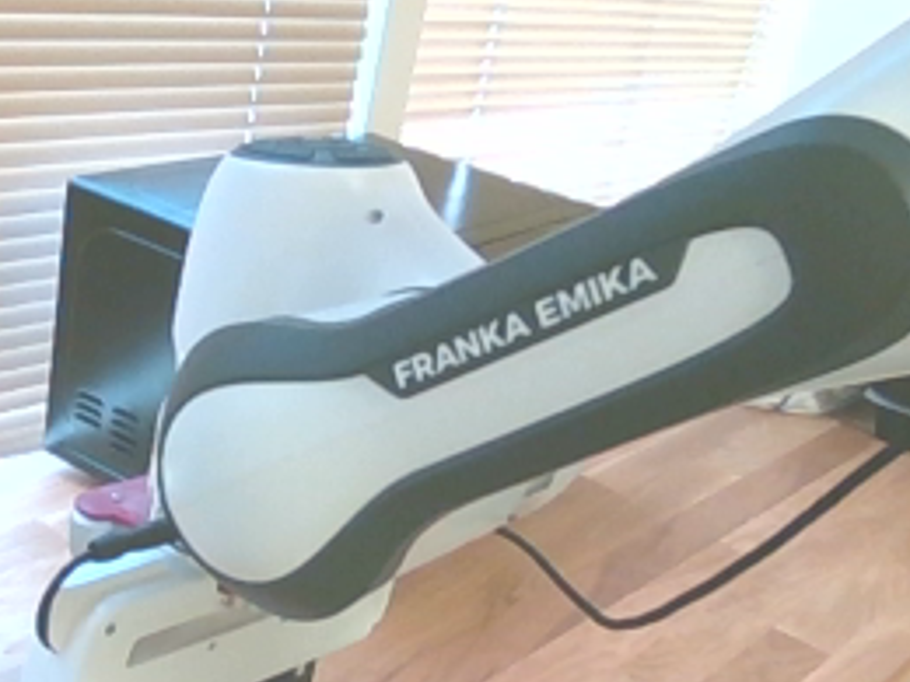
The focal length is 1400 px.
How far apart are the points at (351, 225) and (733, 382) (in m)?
0.196
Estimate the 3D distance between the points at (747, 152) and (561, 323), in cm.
6.3
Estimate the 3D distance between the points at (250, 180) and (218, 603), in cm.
18.4
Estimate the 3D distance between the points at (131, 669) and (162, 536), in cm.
5.7
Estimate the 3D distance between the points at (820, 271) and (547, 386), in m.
0.076
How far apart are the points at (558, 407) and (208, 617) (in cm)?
26.2
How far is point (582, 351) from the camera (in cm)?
37.3
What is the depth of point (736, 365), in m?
0.354
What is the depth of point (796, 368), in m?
0.351
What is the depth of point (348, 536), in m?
0.421
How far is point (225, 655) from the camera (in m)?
0.621
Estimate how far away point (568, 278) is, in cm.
37.2
